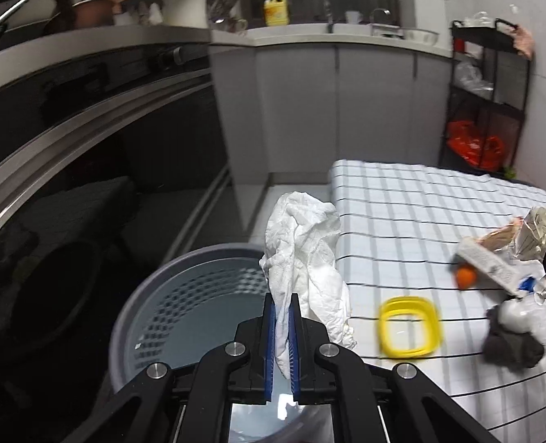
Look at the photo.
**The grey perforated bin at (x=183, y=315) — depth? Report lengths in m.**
0.345 m

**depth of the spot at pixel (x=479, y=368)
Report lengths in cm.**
16.4 cm

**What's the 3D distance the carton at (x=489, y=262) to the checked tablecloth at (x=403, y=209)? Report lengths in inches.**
7.5 in

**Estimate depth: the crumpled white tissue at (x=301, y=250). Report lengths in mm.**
131 mm

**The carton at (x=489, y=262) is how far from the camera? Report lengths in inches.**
8.8 in

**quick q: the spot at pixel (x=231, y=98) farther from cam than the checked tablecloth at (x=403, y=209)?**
yes

